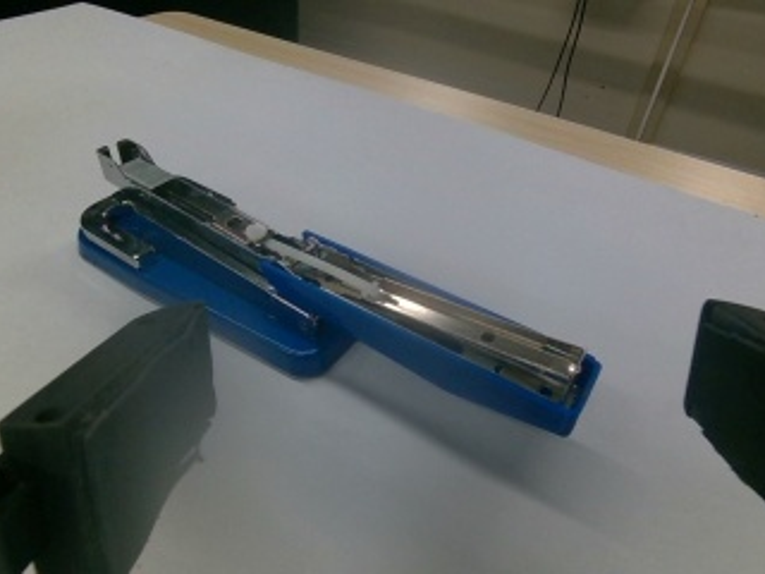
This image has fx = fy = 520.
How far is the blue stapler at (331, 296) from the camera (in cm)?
17.9
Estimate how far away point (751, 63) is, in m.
1.136
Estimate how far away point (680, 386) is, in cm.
19.0
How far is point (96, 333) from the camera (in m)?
0.191
